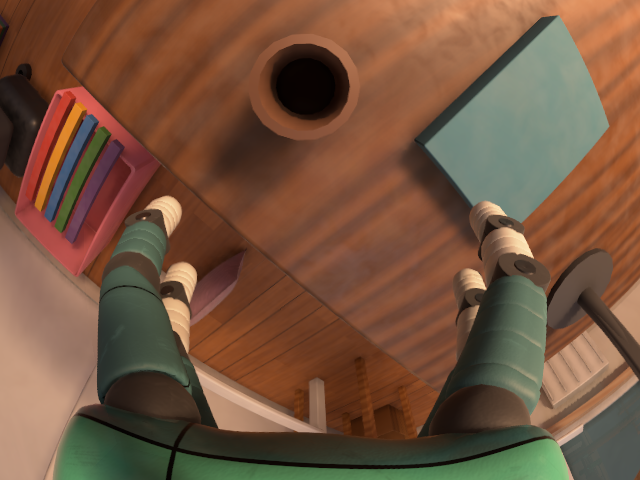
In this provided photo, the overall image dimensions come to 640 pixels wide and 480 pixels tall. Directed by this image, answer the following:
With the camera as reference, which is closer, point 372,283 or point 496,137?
point 496,137

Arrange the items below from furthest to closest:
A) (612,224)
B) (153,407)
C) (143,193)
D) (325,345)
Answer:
(325,345) → (143,193) → (612,224) → (153,407)

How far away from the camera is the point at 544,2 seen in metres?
0.20

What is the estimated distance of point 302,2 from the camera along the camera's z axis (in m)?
0.22

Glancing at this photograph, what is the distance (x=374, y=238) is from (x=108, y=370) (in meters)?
0.32

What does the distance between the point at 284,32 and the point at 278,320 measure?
134.7 cm

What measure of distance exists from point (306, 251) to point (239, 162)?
0.13 meters

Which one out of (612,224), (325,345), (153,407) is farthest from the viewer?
(325,345)

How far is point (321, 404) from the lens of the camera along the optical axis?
1.53 metres

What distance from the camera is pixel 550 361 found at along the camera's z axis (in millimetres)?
1594

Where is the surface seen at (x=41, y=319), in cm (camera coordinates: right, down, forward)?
(-129.6, 37.0, 93.8)

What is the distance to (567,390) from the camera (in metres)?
1.35

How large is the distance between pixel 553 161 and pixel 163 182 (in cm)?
120.1

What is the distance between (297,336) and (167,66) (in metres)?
1.42

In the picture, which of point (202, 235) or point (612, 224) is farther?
point (202, 235)

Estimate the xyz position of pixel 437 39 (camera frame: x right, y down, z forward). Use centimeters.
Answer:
(11.5, -19.6, 23.3)

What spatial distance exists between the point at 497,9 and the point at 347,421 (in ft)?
7.36

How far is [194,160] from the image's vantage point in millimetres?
289

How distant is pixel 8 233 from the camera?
95.5cm

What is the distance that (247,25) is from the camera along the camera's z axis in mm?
225

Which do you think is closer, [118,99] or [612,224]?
[118,99]

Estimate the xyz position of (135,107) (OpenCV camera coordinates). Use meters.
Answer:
(-0.194, -0.140, 0.254)

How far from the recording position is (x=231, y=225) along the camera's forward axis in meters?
0.33
